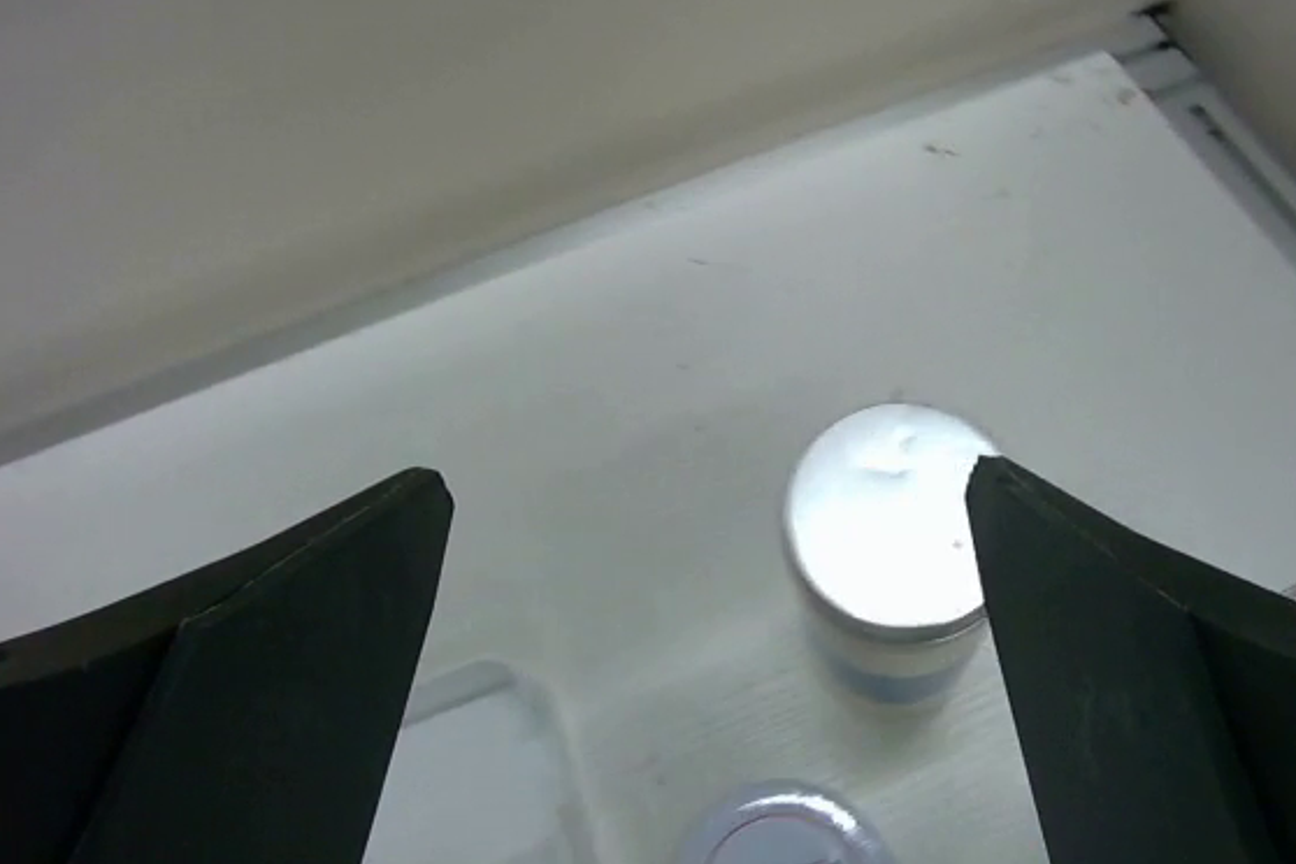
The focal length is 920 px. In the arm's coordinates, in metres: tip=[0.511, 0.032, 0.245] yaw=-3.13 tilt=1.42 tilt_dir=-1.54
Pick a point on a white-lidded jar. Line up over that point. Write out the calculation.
White-lidded jar: pixel (879, 542)
Going straight down, the gripper lands at: (809, 725)
Error right in the picture ≈ 0.029 m
Error up in the picture ≈ 0.016 m
Picture right, in the arm's axes = (cos(yaw), sin(yaw)) = (cos(-3.13), sin(-3.13)) = (-1.000, -0.012)
Picture up, in the arm's axes = (-sin(yaw), cos(yaw)) = (0.012, -1.000)
Move = error right * picture right + error up * picture up = 0.029 * (-1.000, -0.012) + 0.016 * (0.012, -1.000) = (-0.029, -0.016) m
Target = tip + move = (0.511, 0.032) + (-0.029, -0.016) = (0.482, 0.016) m
Length of the move = sqrt((-0.029)^2 + (-0.016)^2) = 0.033 m
Lined up before moving (within 0.02 m)? 0.033 >= 0.02, so no
